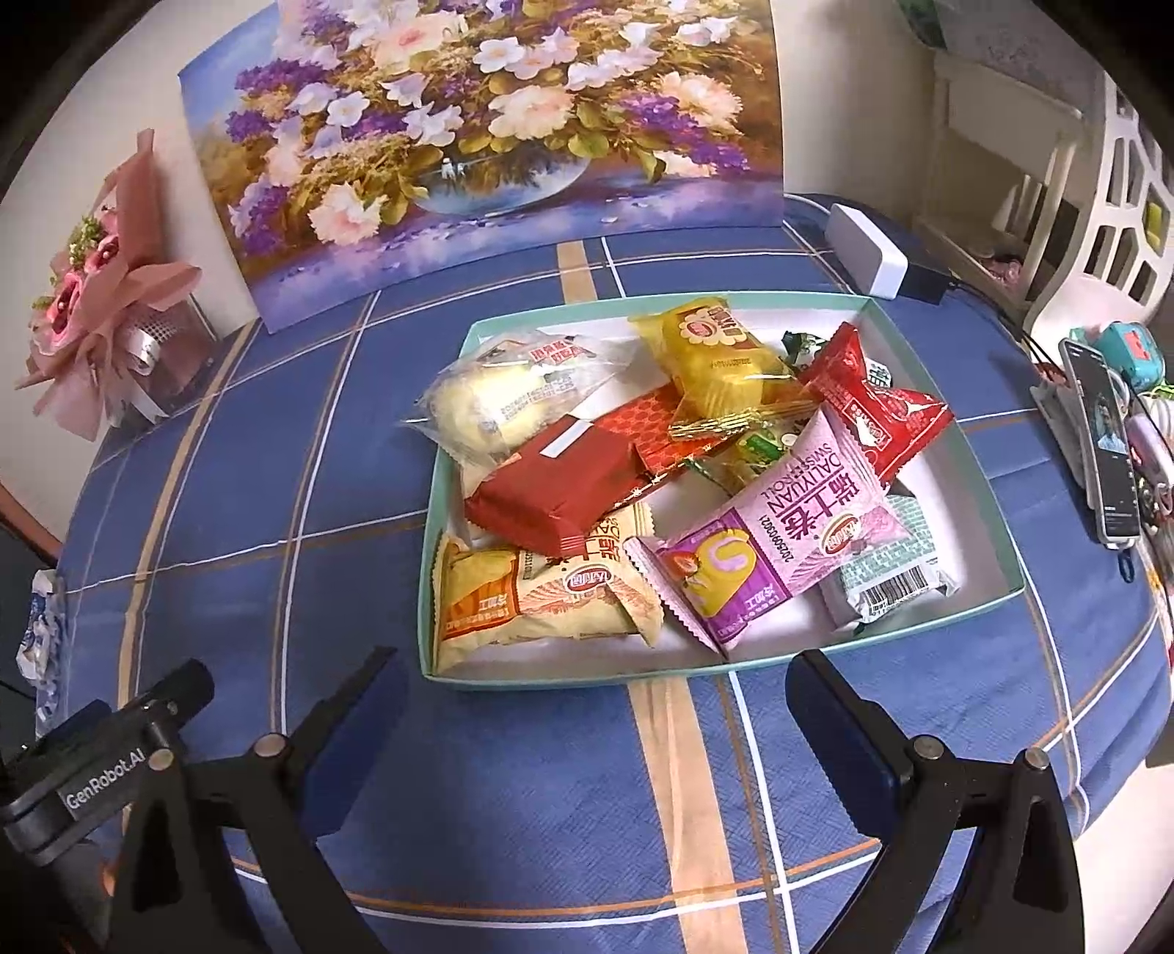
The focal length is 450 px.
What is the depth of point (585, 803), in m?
0.162
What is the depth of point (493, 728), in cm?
18.3
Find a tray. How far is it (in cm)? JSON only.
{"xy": [952, 488], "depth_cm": 20.4}
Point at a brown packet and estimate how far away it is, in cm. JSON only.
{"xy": [503, 594], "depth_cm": 17.0}
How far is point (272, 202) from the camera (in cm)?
28.7
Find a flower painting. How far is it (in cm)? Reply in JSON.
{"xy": [425, 150], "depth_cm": 29.3}
